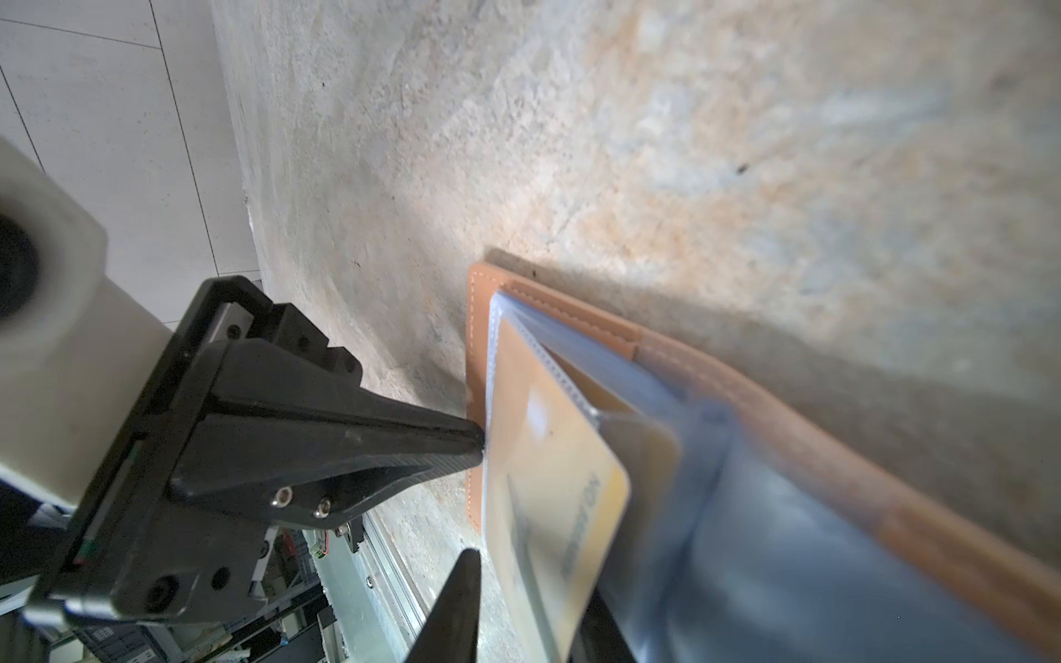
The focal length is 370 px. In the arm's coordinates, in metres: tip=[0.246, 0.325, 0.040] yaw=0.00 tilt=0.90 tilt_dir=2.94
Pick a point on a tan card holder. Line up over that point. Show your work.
Tan card holder: pixel (904, 521)
Where the gripper would land: (514, 565)
Gap right in the image ≈ 0.060 m
Gap up in the image ≈ 0.042 m
Image right, in the arm's axes = (cos(yaw), sin(yaw)) = (cos(0.00), sin(0.00)) = (1.000, 0.000)
Image up, in the arm's axes = (-sin(yaw), cos(yaw)) = (0.000, 1.000)
Move = gap right × image right + gap up × image up = 0.060 × (1.000, 0.000) + 0.042 × (0.000, 1.000) = (0.060, 0.042) m
New position = tip + move = (0.246, 0.325) + (0.060, 0.042) = (0.306, 0.367) m
Length of the move = √(0.060² + 0.042²) = 0.073 m
Lined up before the move (within 0.02 m)? 0.073 ≥ 0.02, so no
